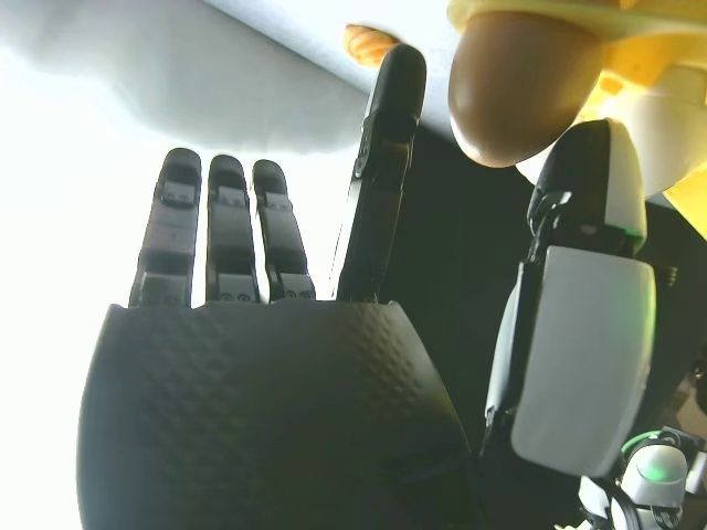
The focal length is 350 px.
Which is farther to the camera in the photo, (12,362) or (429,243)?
(429,243)

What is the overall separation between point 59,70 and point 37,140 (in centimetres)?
5.1

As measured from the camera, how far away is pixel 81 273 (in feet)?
0.891

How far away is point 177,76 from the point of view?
10.94 inches

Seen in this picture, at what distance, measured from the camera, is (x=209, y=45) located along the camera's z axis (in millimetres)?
285

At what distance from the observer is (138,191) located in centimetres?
28.4

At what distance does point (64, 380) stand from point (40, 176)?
0.164 meters

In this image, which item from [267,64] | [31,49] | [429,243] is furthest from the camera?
[429,243]

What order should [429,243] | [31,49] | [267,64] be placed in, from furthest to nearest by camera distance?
[429,243] > [267,64] > [31,49]

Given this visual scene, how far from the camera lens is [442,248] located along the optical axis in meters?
0.633

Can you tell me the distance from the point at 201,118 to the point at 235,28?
3.26 inches

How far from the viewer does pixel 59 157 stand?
24.5 centimetres

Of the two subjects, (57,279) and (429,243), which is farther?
(429,243)

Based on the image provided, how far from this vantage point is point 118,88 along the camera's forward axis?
255mm

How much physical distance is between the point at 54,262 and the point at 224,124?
0.179 m

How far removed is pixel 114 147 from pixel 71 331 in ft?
0.500

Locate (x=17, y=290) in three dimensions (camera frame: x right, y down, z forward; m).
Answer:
(-0.254, 0.012, 0.250)

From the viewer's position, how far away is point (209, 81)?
29.4 cm

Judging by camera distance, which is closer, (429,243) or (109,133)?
(109,133)

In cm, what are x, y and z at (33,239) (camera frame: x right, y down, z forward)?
(-24.0, -2.7, 24.9)

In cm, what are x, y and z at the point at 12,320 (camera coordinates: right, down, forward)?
(-26.1, 3.5, 25.2)

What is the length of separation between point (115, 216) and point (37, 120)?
0.081 metres

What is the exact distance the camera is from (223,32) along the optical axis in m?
0.288
